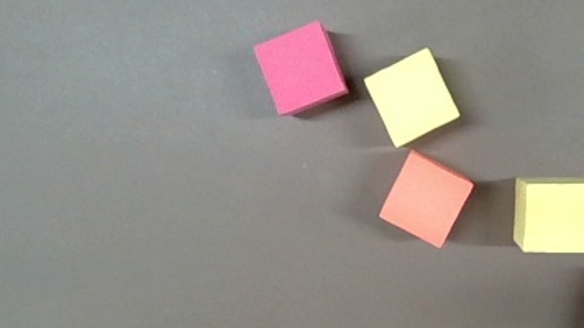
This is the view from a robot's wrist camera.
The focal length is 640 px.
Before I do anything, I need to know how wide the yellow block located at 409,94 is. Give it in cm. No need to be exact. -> roughly 6 cm
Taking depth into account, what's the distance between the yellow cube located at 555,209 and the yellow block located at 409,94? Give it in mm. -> roughly 157 mm
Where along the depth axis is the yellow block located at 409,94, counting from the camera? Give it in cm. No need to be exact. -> roughly 53 cm
